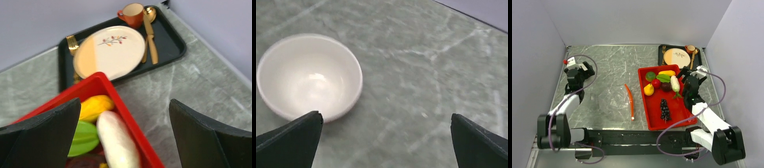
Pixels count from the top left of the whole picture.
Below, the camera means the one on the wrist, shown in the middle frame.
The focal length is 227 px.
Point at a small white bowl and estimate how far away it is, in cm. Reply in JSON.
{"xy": [309, 78], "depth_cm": 31.0}
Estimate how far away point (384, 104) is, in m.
0.347
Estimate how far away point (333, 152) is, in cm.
29.2
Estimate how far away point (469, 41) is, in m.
0.475
